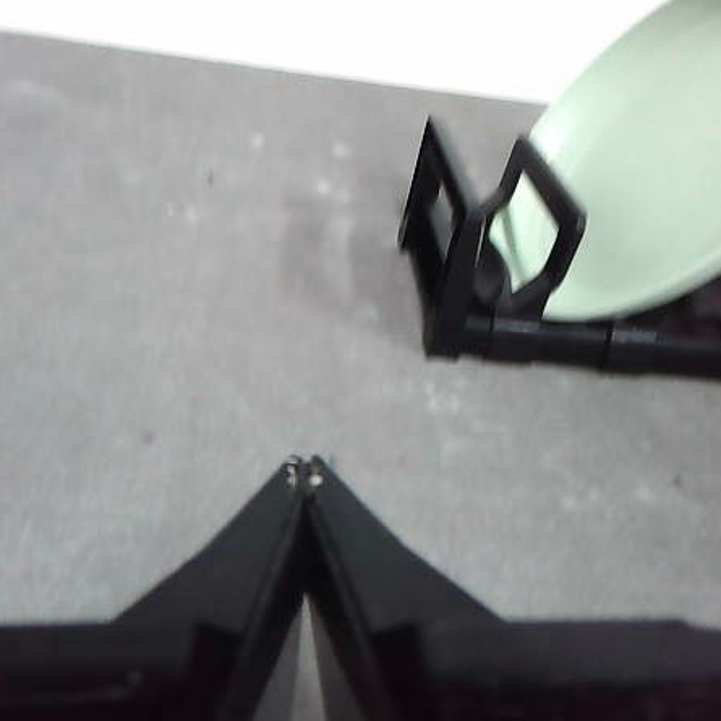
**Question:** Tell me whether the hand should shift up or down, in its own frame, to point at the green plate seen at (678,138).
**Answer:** up

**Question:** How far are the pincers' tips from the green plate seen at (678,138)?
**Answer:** 33.2 cm

